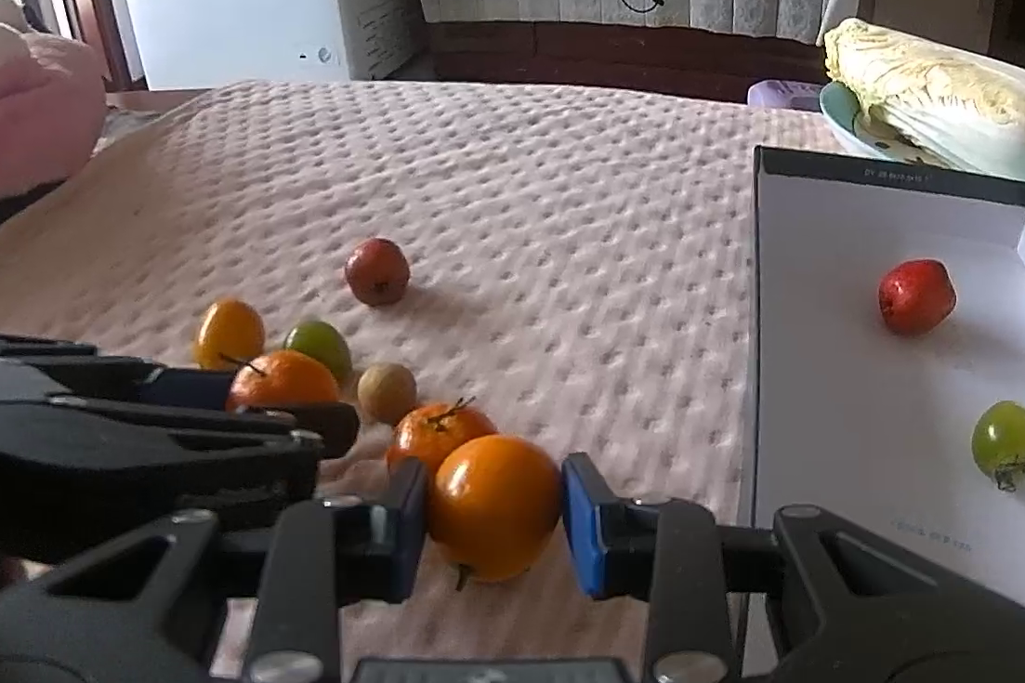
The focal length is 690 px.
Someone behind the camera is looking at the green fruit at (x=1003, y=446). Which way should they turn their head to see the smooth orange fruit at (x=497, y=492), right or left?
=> Left.
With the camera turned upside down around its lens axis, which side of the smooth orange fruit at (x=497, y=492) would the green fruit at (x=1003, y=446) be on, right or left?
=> Left.
